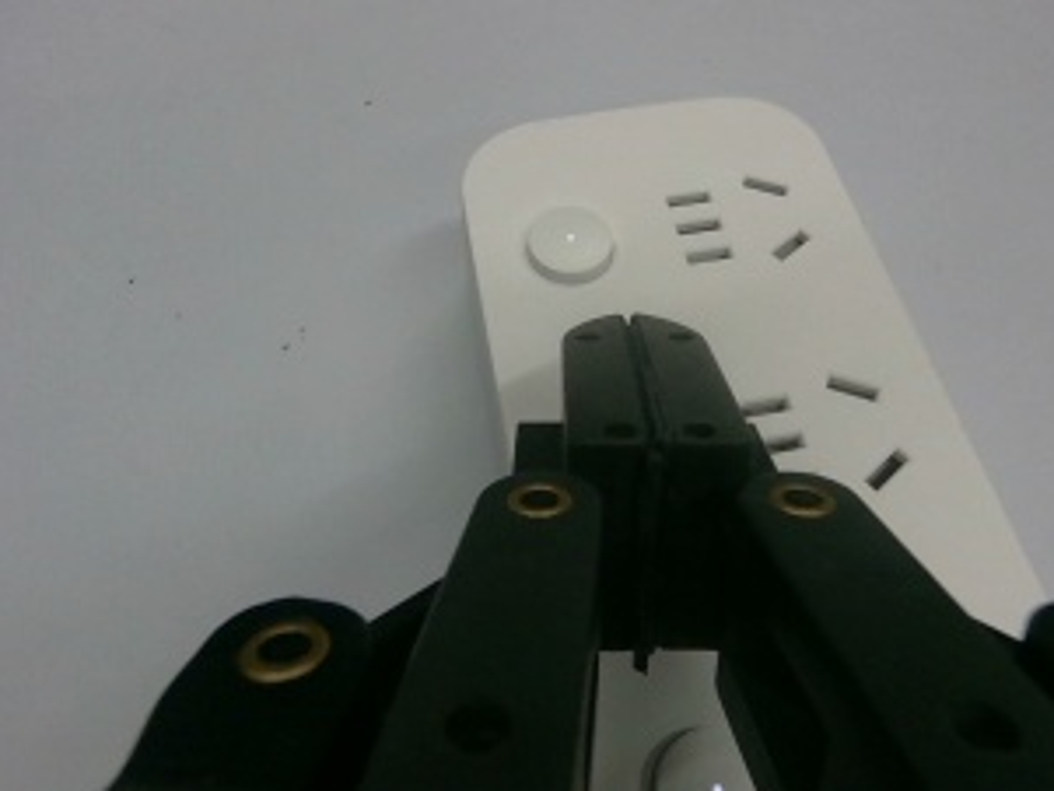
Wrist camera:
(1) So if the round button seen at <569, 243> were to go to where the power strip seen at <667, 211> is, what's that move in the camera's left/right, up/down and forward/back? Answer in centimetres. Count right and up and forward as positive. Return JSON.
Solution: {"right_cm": 1.7, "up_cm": 0.7, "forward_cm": 0.5}
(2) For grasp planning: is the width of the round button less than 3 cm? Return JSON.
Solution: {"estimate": true}
